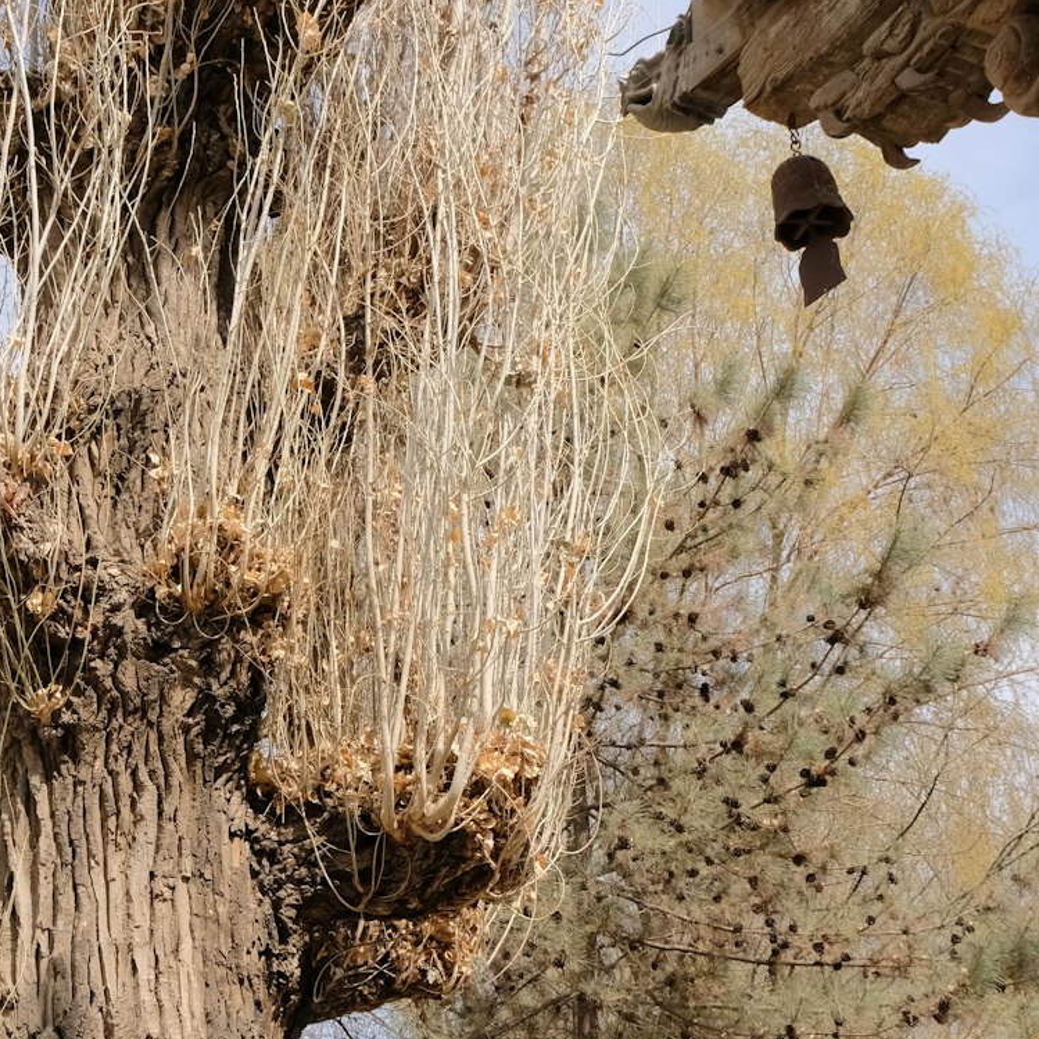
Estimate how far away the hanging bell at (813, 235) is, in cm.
334.4
